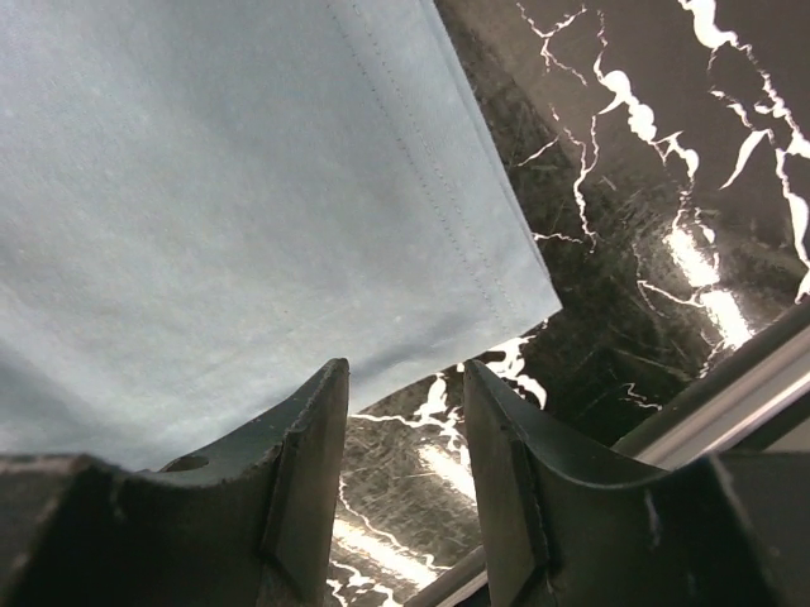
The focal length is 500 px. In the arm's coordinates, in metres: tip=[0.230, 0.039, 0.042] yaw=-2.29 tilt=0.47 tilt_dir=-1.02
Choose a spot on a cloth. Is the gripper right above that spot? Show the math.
Cloth: pixel (255, 190)
Going straight down, the gripper lands at: (390, 324)
Offset right in the picture ≈ -0.041 m
Offset up in the picture ≈ 0.050 m
Picture right, in the arm's axes = (cos(yaw), sin(yaw)) = (cos(-2.29), sin(-2.29)) = (-0.659, -0.752)
Picture up, in the arm's axes = (-sin(yaw), cos(yaw)) = (0.752, -0.659)
Move = offset right × picture right + offset up × picture up = -0.041 × (-0.659, -0.752) + 0.050 × (0.752, -0.659) = (0.065, -0.002) m
New position = tip + move = (0.230, 0.039) + (0.065, -0.002) = (0.295, 0.037) m
Distance to move = √(0.065² + (-0.002)²) = 0.065 m
Lined up (within 0.02 m)? 0.065 ≥ 0.02, so no
